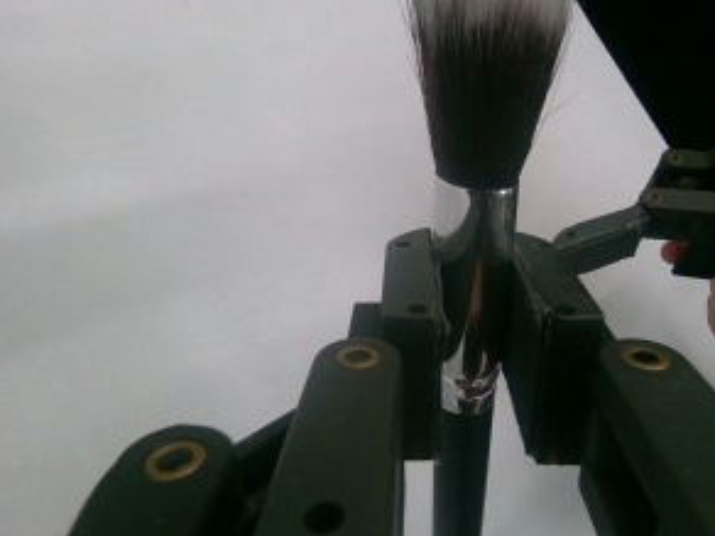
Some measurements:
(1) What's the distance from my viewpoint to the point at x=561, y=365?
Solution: 7.7 cm
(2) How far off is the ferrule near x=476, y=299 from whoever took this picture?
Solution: 9.2 cm
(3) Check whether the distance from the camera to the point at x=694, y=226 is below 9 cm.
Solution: Nope
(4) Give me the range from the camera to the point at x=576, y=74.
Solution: 39.9 cm
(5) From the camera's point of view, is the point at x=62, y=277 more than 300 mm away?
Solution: Nope
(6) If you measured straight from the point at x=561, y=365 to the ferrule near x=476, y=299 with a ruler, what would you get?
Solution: 2.0 cm
